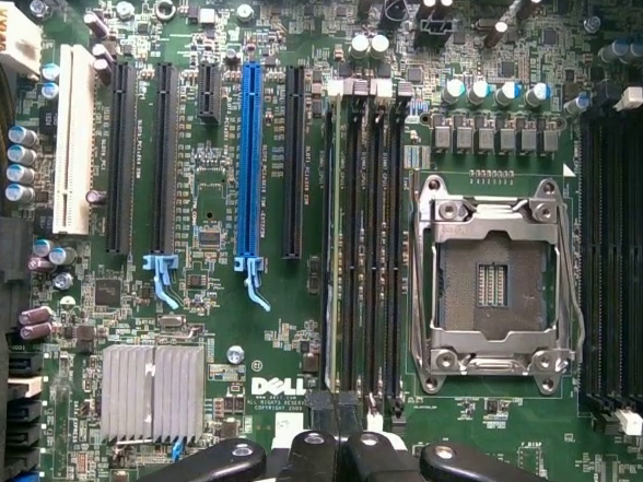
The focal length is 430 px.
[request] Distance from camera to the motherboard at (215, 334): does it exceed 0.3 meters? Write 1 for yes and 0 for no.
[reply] 0
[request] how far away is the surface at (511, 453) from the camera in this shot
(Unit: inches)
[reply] Somewhere near 8.2 inches.
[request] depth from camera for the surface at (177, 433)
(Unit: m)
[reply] Roughly 0.195 meters from the viewpoint.
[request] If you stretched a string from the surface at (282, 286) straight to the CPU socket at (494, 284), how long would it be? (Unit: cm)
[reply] About 10.2 centimeters apart.
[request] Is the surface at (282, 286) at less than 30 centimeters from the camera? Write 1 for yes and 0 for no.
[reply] 1
